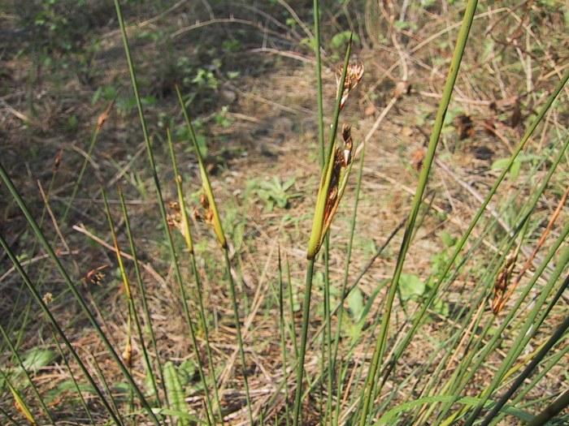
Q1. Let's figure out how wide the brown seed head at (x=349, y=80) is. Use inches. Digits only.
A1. 0.4

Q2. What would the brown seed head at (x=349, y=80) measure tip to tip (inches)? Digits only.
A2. 0.8

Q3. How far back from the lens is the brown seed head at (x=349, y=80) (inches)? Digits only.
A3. 12.1

